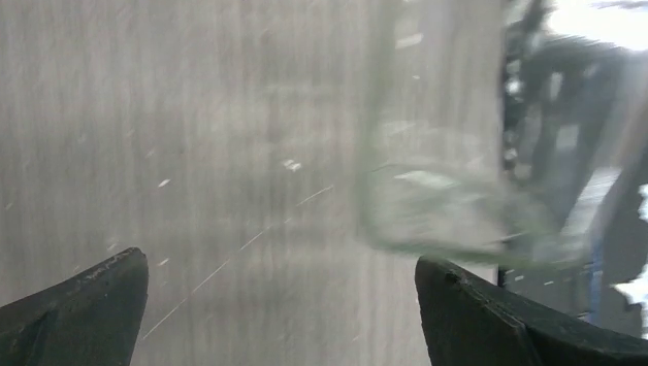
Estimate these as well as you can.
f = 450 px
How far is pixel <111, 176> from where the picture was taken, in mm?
The depth is 180 millimetres.

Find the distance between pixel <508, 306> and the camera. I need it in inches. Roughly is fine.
It's about 4 inches away.

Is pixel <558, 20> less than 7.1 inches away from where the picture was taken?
No.

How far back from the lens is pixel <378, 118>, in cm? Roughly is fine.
It's about 22 centimetres away.

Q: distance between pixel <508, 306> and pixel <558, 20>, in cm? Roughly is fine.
Straight line: 21 centimetres.

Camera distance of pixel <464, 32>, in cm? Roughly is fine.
I'd estimate 23 centimetres.

